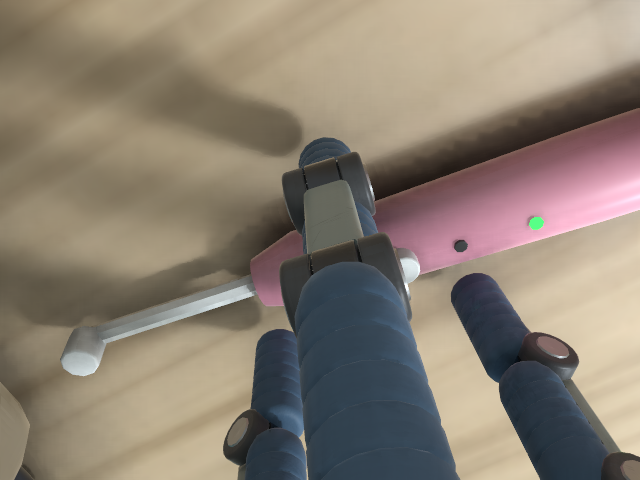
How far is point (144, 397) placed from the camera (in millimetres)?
225

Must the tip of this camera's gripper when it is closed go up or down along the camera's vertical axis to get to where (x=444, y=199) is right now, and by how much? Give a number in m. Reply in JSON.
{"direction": "up", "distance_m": 0.028}

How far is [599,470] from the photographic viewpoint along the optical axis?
119 mm

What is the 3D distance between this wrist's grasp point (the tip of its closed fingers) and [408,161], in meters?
0.04

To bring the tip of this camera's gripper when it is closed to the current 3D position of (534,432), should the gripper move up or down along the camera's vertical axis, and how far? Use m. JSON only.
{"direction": "down", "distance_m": 0.028}

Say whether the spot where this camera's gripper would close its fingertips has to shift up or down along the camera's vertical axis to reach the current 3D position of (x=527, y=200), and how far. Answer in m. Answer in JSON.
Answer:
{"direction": "up", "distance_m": 0.027}

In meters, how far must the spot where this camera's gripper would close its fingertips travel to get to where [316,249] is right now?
0.08

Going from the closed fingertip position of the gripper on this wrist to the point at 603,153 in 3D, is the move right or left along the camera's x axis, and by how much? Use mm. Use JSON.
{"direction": "right", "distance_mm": 65}

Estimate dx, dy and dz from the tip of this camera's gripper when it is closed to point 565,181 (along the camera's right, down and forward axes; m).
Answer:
(0.055, -0.032, -0.011)

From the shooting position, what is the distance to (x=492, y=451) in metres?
0.25

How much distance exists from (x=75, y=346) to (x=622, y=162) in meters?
0.17

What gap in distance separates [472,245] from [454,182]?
1.9 centimetres

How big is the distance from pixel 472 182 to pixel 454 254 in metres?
0.02

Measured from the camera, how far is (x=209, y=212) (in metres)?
0.19

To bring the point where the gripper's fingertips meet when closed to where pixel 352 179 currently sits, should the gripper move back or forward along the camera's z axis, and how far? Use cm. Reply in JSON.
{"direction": "back", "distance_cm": 5.2}

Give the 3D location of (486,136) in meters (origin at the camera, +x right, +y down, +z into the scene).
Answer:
(0.052, -0.032, 0.183)

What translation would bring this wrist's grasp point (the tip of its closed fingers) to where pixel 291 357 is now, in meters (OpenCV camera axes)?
(-0.022, 0.021, 0.007)

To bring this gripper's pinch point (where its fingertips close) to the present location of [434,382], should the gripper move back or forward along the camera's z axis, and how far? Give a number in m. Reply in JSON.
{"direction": "forward", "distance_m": 0.054}

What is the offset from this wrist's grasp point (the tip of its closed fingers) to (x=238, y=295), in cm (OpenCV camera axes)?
(-4.0, 0.2, 1.2)

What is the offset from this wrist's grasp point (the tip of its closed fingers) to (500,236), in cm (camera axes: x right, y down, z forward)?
(3.9, -1.7, -0.5)
